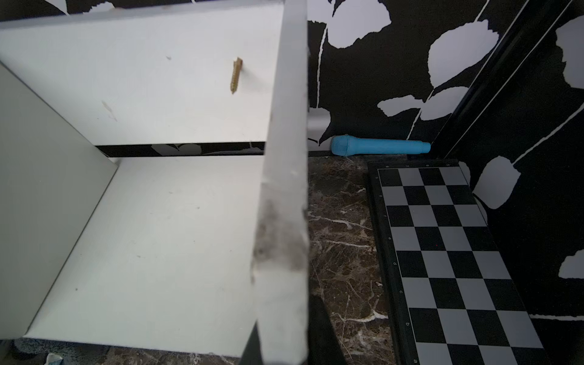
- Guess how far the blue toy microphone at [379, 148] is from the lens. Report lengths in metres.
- 0.476 metres
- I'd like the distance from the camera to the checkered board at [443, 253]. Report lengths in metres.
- 0.334 metres
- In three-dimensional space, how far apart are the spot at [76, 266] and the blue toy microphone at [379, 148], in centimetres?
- 51.8 centimetres
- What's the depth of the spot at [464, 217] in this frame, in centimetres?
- 35.8 centimetres
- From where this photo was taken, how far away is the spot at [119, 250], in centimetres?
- 18.0 centimetres
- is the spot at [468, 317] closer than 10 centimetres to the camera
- no
